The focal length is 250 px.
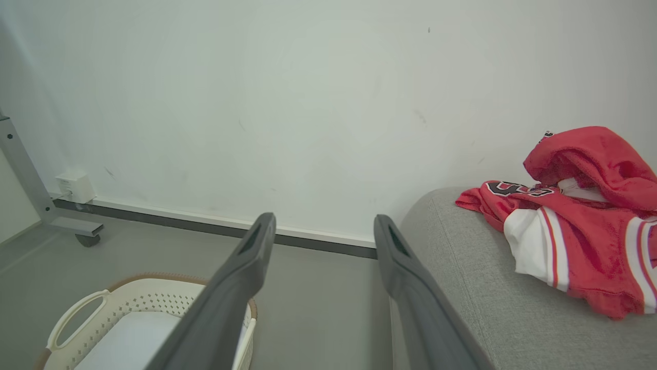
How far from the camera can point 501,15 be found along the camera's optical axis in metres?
0.436

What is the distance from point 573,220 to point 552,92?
38.7 centimetres

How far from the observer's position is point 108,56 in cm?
58.9

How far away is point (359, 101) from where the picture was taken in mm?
555

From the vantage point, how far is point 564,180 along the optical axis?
0.314 metres

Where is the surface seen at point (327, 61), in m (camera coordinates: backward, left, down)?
(-0.525, 0.000, -0.301)

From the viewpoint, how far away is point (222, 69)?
566 millimetres

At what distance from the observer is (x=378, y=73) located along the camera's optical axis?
0.520m

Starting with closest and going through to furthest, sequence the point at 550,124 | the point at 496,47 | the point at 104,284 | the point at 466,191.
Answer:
1. the point at 466,191
2. the point at 496,47
3. the point at 550,124
4. the point at 104,284

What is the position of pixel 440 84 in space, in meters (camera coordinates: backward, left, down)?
(-0.511, -0.234, -0.247)

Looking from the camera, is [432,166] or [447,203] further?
[432,166]

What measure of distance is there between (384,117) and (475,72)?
7.72 inches

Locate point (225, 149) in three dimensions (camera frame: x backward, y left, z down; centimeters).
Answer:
(-66.9, 27.3, -14.6)

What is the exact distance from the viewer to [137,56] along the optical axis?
0.579m

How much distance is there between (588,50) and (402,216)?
1.644ft

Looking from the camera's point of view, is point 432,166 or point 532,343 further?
point 432,166

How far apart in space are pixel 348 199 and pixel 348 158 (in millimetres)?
120

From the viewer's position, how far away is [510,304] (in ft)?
0.819

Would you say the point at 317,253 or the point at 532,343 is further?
the point at 317,253

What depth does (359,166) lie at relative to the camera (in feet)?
2.078

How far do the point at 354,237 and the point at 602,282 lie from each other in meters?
0.566

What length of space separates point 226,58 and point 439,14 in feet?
1.471

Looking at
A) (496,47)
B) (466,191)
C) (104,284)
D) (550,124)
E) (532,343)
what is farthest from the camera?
(104,284)
